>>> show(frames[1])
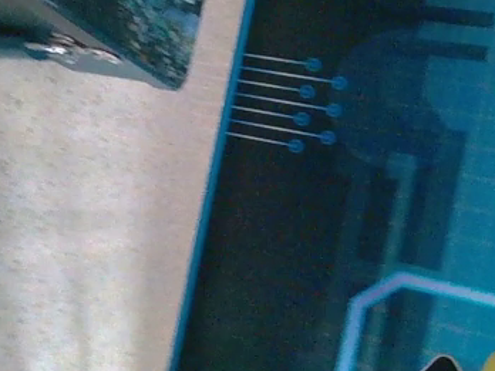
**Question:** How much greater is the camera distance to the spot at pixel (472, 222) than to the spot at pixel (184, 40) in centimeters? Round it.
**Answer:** 36

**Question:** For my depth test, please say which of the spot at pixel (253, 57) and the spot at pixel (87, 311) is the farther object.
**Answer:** spot at pixel (253, 57)

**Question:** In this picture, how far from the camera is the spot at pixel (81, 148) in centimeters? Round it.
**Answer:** 38

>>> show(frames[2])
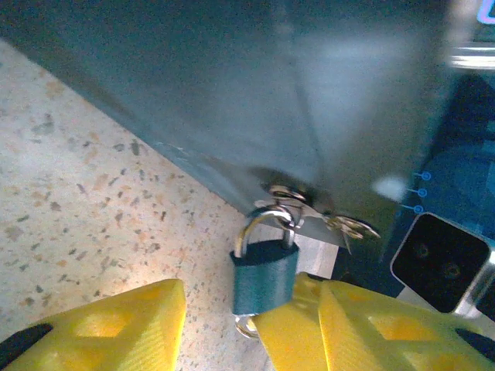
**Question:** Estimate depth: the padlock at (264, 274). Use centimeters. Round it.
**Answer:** 10

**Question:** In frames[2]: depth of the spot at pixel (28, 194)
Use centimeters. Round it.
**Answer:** 7

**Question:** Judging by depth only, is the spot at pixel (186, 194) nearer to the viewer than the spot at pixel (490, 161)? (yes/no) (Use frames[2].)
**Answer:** Yes.

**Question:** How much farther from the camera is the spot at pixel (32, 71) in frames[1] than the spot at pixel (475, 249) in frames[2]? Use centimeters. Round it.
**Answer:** 17

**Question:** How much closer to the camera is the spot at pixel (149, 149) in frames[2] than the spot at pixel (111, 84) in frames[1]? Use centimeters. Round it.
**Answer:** 31

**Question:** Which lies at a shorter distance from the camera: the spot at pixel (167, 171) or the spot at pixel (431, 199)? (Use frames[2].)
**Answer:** spot at pixel (167, 171)

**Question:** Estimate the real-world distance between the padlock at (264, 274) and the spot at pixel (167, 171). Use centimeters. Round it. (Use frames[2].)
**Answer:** 5

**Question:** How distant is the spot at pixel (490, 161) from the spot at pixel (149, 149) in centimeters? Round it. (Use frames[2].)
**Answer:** 73

